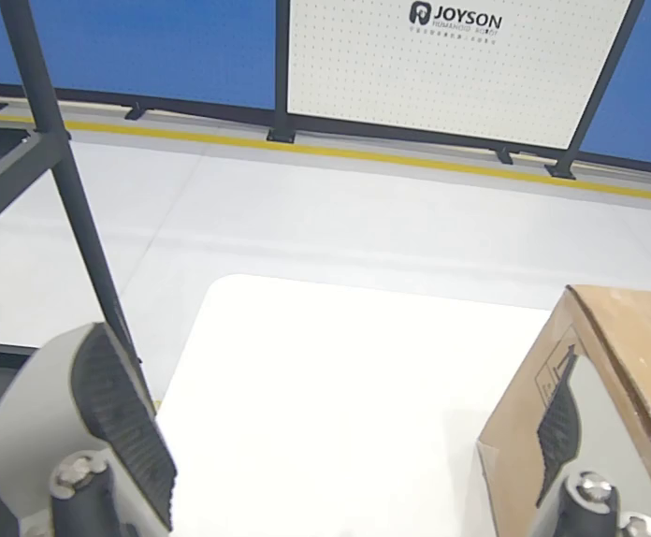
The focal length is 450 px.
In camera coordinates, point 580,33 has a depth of 204.5 cm.
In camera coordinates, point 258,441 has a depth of 32.5 cm.
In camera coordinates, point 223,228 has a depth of 171.7 cm.
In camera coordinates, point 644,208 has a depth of 221.7 cm.
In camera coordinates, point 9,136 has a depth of 44.6 cm.
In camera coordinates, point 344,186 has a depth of 206.4 cm.
